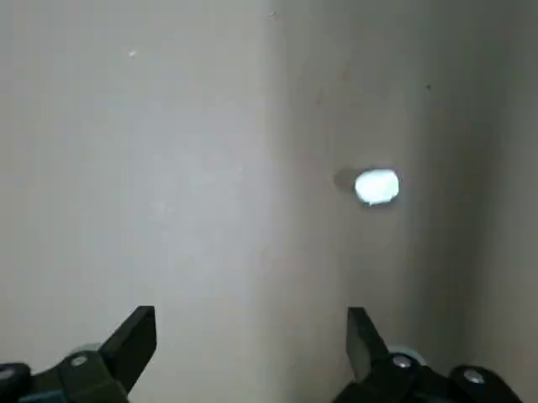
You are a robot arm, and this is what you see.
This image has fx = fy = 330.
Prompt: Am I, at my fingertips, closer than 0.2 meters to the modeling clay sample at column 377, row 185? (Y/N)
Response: N

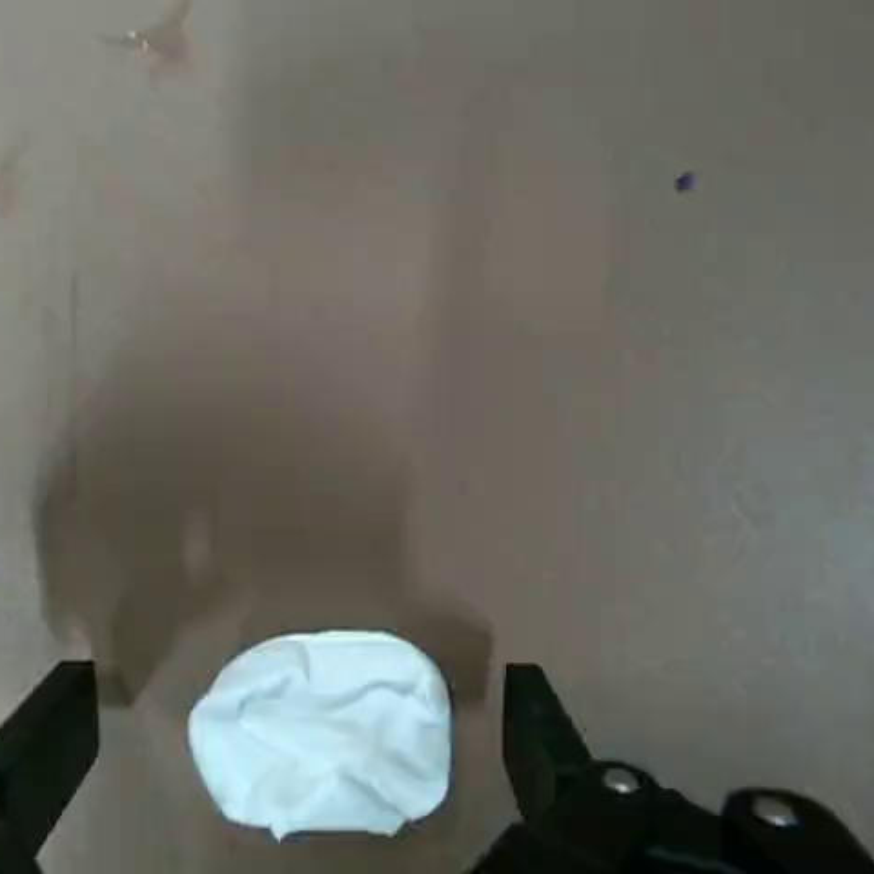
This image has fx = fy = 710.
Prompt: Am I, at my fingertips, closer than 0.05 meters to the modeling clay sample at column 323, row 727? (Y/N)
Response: Y

